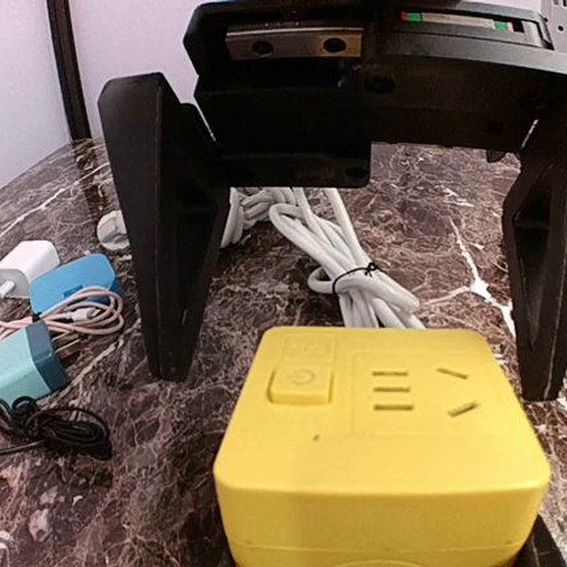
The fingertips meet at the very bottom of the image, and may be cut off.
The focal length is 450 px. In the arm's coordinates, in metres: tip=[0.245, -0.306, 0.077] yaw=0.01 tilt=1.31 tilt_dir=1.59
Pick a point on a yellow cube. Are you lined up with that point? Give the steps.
Yellow cube: at (382, 467)
Going straight down, the gripper lands at: (339, 553)
Error right in the image: about 0.008 m
Error up in the image: about 0.002 m
Image right, in the arm's axes = (cos(yaw), sin(yaw)) = (cos(0.01), sin(0.01)) = (1.000, 0.010)
Image up, in the arm's axes = (-sin(yaw), cos(yaw)) = (-0.010, 1.000)
Move = error right * image right + error up * image up = 0.008 * (1.000, 0.010) + 0.002 * (-0.010, 1.000) = (0.008, 0.002) m
Target = tip + move = (0.245, -0.306) + (0.008, 0.002) = (0.253, -0.304) m
Distance to move = sqrt(0.008^2 + 0.002^2) = 0.008 m
Lined up (within 0.02 m)? 0.008 < 0.02, so yes
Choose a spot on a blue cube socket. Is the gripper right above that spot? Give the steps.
Blue cube socket: at (24, 366)
Going straight down, the gripper lands at: (339, 553)
Error right in the image: about -0.167 m
Error up in the image: about 0.101 m
Image right, in the arm's axes = (cos(yaw), sin(yaw)) = (cos(0.01), sin(0.01)) = (1.000, 0.010)
Image up, in the arm's axes = (-sin(yaw), cos(yaw)) = (-0.010, 1.000)
Move = error right * image right + error up * image up = -0.167 * (1.000, 0.010) + 0.101 * (-0.010, 1.000) = (-0.168, 0.099) m
Target = tip + move = (0.245, -0.306) + (-0.168, 0.099) = (0.077, -0.207) m
Distance to move = sqrt((-0.168)^2 + 0.099^2) = 0.195 m
Lined up (within 0.02 m)? 0.195 >= 0.02, so no
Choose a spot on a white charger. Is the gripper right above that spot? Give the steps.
White charger: at (33, 258)
Going straight down, the gripper lands at: (339, 553)
Error right in the image: about -0.231 m
Error up in the image: about 0.214 m
Image right, in the arm's axes = (cos(yaw), sin(yaw)) = (cos(0.01), sin(0.01)) = (1.000, 0.010)
Image up, in the arm's axes = (-sin(yaw), cos(yaw)) = (-0.010, 1.000)
Move = error right * image right + error up * image up = -0.231 * (1.000, 0.010) + 0.214 * (-0.010, 1.000) = (-0.233, 0.212) m
Target = tip + move = (0.245, -0.306) + (-0.233, 0.212) = (0.012, -0.094) m
Distance to move = sqrt((-0.233)^2 + 0.212^2) = 0.315 m
Lined up (within 0.02 m)? 0.315 >= 0.02, so no
